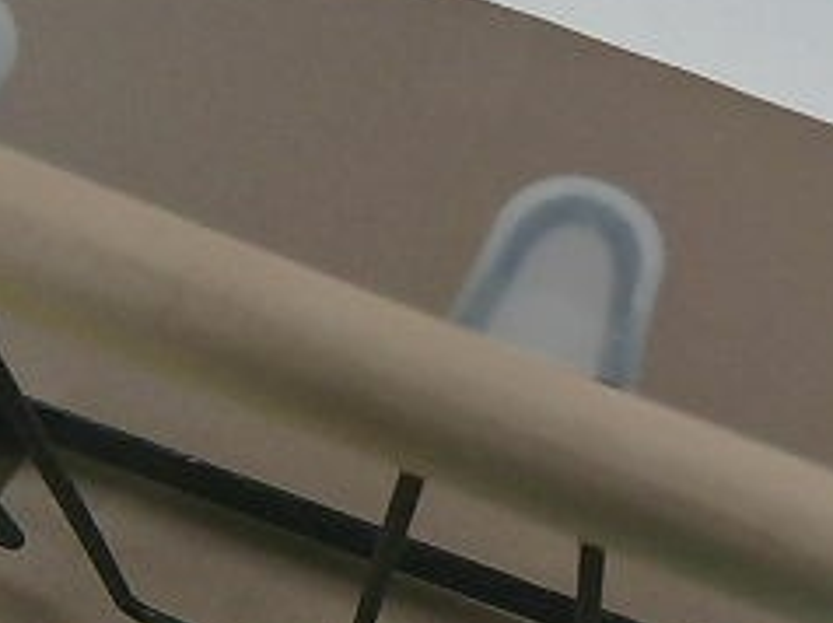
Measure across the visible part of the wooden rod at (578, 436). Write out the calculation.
Physical size ≈ 1.3 cm
Endpoints: (547, 519), (598, 385)
Apparent size = sqrt((598 - 547)^2 + (519 - 385)^2) = 143 px
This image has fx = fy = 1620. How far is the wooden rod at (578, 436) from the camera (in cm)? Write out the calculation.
Distance = focal length * physical size / apparent size = 1620 * 1.3 / 143 = 14.7 cm
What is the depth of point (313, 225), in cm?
37.1
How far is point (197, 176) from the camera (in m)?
0.373
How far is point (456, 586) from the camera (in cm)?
32.2
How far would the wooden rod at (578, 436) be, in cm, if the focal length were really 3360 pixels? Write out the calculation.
Distance = focal length * physical size / apparent size = 3360 * 1.3 / 143 = 30.5 cm
